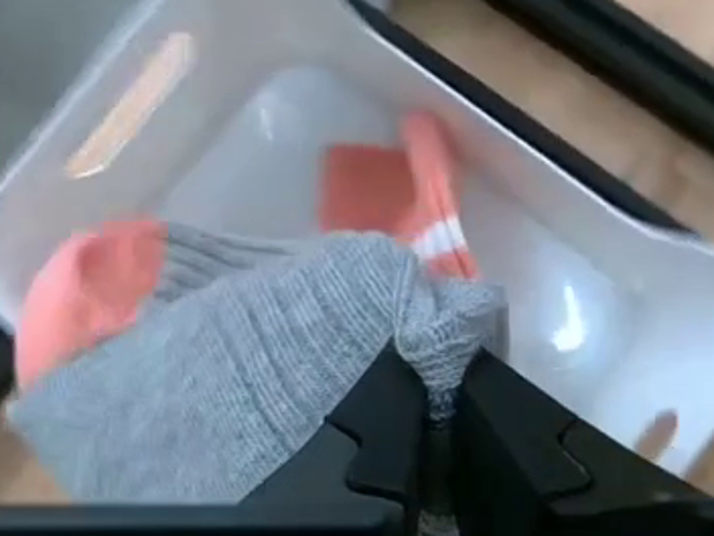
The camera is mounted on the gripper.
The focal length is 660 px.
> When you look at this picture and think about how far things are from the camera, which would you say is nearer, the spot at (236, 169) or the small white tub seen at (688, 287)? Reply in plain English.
I'd say the small white tub seen at (688, 287).
